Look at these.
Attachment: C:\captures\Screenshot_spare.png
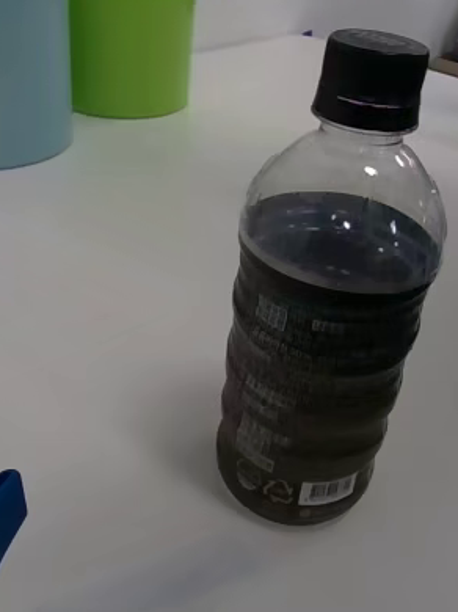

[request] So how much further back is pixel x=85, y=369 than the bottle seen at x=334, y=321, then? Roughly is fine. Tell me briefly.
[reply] Looks like 13 centimetres.
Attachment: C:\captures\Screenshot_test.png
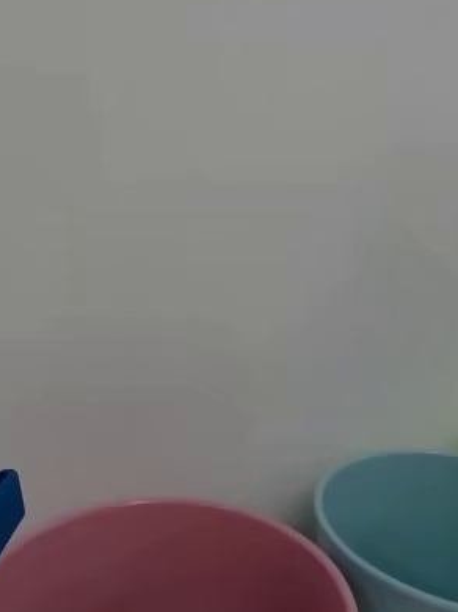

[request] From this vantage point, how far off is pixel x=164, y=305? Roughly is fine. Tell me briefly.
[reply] The camera is 34 centimetres from pixel x=164, y=305.
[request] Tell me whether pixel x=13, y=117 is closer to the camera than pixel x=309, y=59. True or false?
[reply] true
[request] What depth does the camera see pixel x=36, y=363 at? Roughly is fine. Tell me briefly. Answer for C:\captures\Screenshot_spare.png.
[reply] 32 centimetres, roughly.
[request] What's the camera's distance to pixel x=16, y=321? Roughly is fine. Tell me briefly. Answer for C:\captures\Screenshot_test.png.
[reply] It's 31 centimetres away.
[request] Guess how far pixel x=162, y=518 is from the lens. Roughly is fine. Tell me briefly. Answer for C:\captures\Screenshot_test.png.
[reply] Around 34 centimetres.
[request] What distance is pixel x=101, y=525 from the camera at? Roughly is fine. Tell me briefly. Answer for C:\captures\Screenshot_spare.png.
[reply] Approximately 25 centimetres.
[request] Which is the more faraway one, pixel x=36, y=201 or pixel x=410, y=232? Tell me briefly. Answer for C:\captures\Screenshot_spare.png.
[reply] Pixel x=36, y=201 lies farther out.
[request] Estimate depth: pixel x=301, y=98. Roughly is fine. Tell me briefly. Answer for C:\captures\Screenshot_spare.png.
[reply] I'd estimate 75 centimetres.
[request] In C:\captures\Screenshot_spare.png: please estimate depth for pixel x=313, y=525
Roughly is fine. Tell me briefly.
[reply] Estimated at 25 centimetres.
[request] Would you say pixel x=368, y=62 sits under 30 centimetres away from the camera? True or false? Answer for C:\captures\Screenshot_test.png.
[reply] false
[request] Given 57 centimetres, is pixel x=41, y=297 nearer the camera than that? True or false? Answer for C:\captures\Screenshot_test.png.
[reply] true
